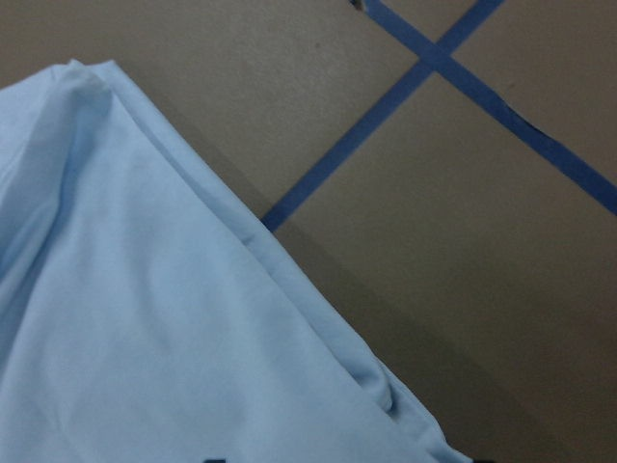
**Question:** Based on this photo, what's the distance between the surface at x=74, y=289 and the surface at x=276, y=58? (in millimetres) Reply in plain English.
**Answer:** I get 164 mm.

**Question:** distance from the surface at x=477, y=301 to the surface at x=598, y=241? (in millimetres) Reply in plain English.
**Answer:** The distance is about 58 mm.

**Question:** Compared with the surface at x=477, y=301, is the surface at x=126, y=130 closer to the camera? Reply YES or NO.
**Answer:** NO

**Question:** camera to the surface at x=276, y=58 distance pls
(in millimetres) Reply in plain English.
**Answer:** Roughly 243 mm from the viewpoint.

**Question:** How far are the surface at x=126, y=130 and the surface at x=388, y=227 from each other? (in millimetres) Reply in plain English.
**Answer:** It comes to 154 mm.

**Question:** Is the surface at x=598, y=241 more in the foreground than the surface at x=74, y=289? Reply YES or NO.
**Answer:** YES

